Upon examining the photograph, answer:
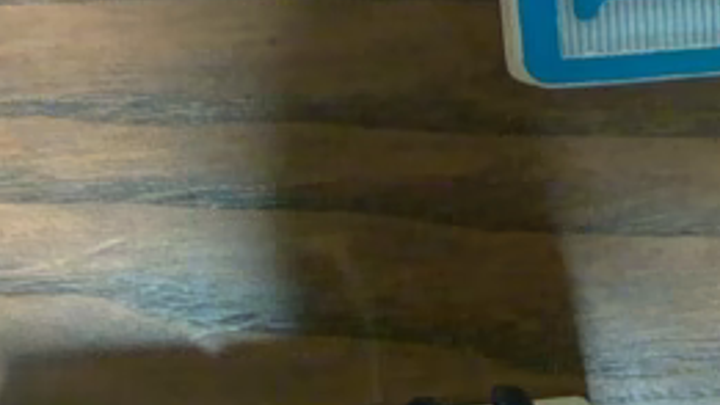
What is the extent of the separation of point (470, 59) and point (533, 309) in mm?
36

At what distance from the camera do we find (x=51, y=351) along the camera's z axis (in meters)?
0.133

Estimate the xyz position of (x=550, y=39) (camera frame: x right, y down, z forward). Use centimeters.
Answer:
(2.0, -1.7, 9.0)

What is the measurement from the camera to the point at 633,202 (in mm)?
121

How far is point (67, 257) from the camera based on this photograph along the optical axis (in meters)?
0.131

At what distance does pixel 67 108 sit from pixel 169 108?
14 mm

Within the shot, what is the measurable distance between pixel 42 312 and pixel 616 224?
0.268 feet

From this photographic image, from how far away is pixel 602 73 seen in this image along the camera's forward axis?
0.090 metres

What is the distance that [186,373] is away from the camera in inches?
5.17

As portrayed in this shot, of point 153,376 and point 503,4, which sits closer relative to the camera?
point 503,4

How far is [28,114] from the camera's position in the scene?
12.8cm

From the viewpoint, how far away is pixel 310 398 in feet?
0.427

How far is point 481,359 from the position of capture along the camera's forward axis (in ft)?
0.416

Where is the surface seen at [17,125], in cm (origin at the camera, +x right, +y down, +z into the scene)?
(-4.7, -1.1, 12.8)

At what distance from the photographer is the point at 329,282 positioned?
0.418 ft

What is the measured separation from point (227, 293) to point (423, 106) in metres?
0.038

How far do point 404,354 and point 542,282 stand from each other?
2.2 cm

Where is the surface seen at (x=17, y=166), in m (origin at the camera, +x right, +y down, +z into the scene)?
(-0.047, -0.005, 0.129)

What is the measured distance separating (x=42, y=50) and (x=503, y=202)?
67 millimetres
